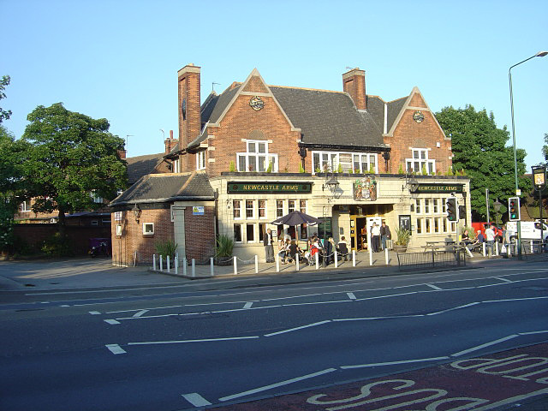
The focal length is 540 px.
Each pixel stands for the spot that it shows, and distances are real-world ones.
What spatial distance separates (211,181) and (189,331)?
799 inches

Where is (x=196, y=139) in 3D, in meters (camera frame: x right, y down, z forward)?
(-4.74, -4.01, 33.19)

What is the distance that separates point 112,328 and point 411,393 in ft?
22.5

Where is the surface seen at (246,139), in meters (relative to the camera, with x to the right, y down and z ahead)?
(-1.63, -3.84, 31.78)

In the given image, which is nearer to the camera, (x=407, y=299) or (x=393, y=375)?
(x=393, y=375)

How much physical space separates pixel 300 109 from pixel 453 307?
25265 millimetres

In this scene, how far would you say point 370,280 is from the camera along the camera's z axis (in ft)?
68.6

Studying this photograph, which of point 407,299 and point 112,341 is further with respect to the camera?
point 407,299

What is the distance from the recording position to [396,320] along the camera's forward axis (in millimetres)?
11883

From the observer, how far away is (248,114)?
3180 cm

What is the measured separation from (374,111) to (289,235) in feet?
43.7

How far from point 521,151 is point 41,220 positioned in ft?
155

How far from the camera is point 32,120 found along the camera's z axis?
128 feet

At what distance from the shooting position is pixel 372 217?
118 ft

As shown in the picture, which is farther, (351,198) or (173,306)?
(351,198)

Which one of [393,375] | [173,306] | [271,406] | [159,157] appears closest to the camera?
[271,406]

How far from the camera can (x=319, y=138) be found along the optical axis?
3472cm

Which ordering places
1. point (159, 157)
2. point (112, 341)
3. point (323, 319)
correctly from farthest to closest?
point (159, 157), point (323, 319), point (112, 341)

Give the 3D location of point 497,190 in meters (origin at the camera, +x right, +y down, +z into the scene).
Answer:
(20.83, -1.39, 50.44)

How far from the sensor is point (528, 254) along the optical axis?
31062mm

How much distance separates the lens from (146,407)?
6.49 meters

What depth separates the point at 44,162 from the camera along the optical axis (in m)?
38.6

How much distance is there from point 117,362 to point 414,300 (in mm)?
8665
